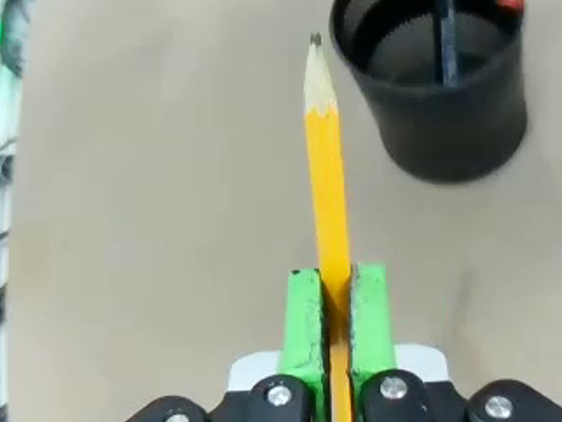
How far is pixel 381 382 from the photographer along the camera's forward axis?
10.8 cm

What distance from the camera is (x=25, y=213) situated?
0.412 metres

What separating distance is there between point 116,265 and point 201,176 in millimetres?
74

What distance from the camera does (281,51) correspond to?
14.92 inches

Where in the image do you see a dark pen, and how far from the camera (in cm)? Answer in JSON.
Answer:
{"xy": [440, 0], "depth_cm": 25.5}

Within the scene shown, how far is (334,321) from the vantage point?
146 millimetres

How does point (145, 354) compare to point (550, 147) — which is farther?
point (145, 354)

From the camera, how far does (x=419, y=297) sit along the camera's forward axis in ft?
0.995

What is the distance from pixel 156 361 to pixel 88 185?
0.418 ft

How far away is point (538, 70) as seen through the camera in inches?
12.49

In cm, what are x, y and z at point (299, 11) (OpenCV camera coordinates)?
(1.1, -12.5, 38.6)

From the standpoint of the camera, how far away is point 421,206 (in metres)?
0.319

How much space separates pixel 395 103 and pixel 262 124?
0.127 meters

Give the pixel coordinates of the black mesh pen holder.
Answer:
[444, 114]

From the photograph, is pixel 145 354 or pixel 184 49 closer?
pixel 145 354

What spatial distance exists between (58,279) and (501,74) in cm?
28.9

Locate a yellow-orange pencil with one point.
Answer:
(327, 175)

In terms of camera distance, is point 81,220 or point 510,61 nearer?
point 510,61

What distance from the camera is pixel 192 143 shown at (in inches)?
14.98

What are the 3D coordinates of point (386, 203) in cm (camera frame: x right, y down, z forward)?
(5.5, -0.4, 32.6)
